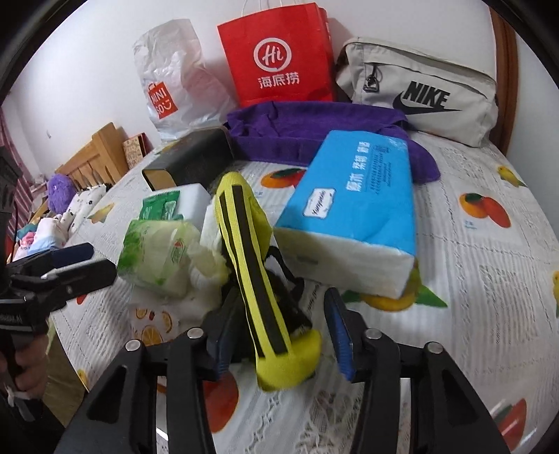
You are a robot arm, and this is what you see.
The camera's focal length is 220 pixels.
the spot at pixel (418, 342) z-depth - 11.3 cm.
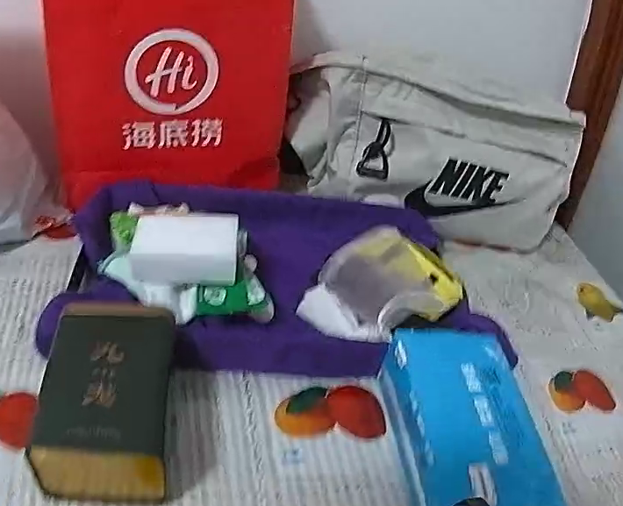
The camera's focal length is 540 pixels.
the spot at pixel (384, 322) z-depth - 41.7 cm.
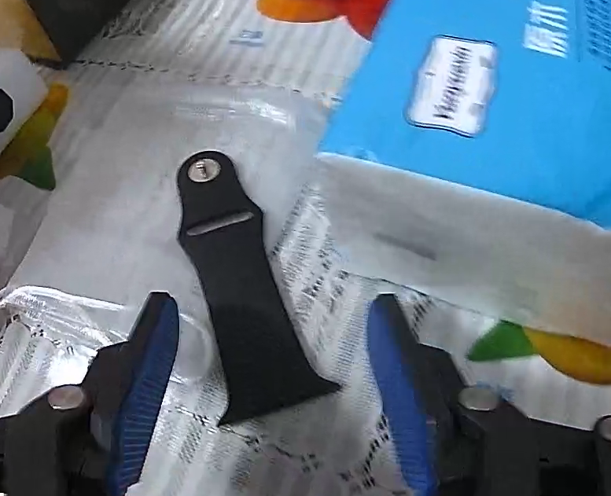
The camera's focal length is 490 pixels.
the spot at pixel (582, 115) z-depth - 8.7 cm.
